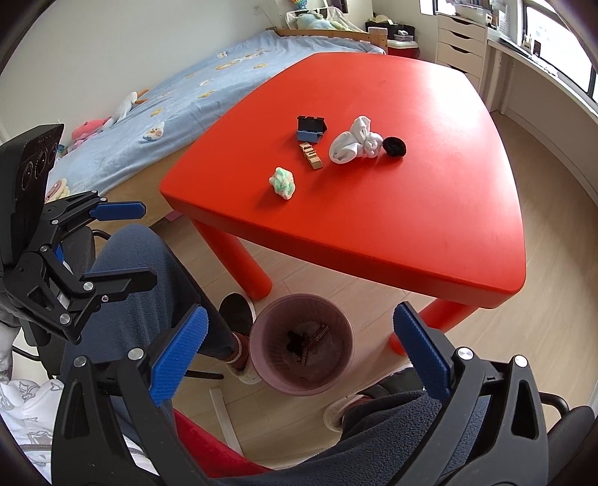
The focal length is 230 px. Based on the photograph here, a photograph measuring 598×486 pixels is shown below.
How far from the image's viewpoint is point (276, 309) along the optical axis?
475mm

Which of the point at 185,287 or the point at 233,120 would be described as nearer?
the point at 185,287

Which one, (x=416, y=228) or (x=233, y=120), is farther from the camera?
(x=233, y=120)

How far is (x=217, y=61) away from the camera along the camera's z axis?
1142 mm

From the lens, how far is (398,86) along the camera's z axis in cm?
37.2

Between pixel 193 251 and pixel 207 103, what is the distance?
1.843 feet

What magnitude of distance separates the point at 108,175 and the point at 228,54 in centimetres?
128.0

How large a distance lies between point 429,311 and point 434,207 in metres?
0.223

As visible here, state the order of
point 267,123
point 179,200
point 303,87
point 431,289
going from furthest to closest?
point 303,87 > point 267,123 > point 179,200 > point 431,289

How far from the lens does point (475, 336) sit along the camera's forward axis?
50.0 centimetres

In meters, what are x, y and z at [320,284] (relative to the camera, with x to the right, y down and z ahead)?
(0.066, 0.129, 0.692)

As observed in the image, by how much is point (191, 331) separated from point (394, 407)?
0.676 feet

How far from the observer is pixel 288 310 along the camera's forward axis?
508 mm

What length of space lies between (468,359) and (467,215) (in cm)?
19.2

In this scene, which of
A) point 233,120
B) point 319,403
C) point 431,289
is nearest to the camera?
point 431,289

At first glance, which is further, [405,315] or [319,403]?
[319,403]

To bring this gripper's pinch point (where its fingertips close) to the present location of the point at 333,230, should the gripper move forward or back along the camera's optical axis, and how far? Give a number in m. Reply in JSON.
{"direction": "forward", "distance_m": 0.086}

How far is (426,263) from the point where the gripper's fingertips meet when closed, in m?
0.123

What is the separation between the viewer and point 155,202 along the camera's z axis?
0.709 meters

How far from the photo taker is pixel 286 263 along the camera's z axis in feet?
2.458

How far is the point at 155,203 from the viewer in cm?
71.1

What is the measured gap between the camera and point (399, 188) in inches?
8.98

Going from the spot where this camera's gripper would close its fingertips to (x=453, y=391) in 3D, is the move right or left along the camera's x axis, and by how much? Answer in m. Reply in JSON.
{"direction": "right", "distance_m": 0.048}

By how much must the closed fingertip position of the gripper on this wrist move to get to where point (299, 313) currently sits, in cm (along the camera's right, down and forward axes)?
(0.1, 13.9, 41.8)

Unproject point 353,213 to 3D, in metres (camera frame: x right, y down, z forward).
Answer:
(0.053, -0.028, 0.221)

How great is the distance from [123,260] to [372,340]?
602mm

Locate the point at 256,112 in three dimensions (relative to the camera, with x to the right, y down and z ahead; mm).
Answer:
(-81, -247, 384)
